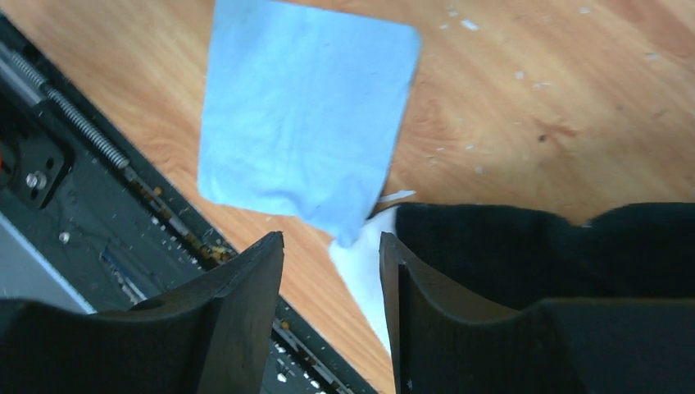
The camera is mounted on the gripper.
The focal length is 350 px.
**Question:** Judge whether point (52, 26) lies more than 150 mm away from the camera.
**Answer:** yes

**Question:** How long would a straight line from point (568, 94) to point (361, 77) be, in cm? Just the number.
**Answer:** 11.3

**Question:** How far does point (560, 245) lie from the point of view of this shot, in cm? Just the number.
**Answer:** 14.2

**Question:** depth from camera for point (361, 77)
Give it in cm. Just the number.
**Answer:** 21.2

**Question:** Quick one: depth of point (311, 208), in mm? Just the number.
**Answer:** 236

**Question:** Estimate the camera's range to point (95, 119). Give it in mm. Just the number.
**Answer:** 287

